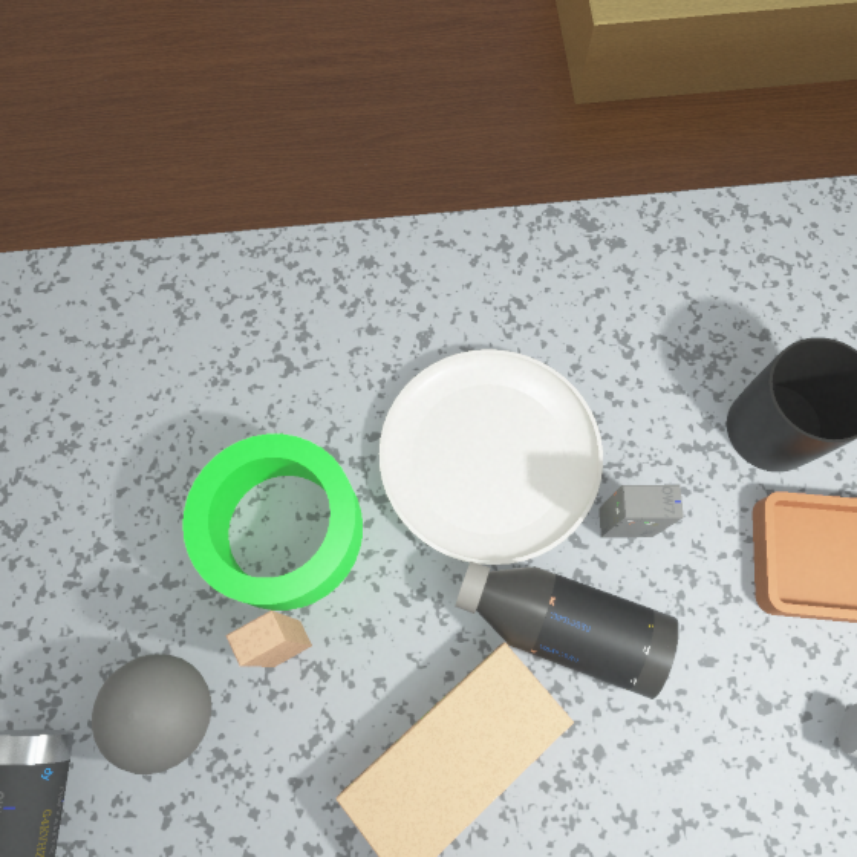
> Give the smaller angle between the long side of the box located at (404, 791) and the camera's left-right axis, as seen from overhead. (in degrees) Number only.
41
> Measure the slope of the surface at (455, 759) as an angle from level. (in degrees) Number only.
0
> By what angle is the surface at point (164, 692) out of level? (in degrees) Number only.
36
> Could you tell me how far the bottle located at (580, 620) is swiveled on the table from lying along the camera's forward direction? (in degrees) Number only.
67
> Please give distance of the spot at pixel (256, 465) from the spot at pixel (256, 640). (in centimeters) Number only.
12.6
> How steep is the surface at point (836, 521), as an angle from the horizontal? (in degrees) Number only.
0
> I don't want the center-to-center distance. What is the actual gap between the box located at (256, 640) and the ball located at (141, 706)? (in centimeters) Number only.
3.5
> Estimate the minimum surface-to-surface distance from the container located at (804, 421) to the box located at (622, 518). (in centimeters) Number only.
7.3
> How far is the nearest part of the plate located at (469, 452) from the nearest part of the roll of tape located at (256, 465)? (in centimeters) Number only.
2.0
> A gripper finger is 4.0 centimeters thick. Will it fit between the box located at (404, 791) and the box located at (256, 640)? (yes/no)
yes
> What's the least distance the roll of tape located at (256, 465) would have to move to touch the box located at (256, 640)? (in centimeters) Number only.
0.8
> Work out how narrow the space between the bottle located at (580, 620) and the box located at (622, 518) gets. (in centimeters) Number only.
3.8
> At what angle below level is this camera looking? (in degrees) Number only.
72
